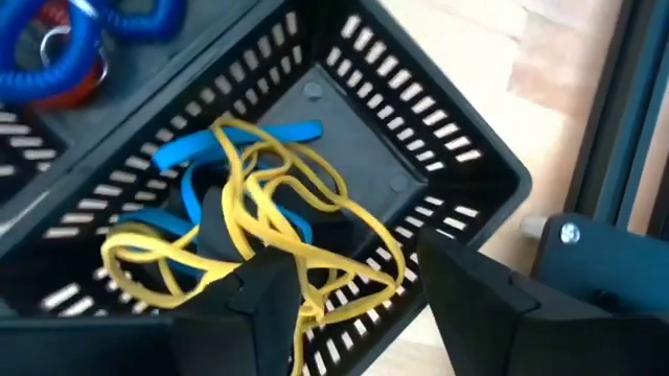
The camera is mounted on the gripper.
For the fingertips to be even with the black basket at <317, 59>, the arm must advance 3 inches.
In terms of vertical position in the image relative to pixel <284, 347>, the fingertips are further up.
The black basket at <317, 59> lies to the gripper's left.
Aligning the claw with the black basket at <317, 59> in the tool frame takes 1 inch to the left and 2 inches up.
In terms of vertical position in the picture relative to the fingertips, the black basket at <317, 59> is further up.
